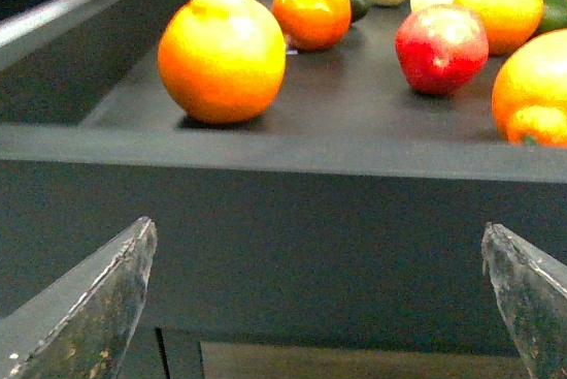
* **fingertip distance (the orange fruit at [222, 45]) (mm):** 177
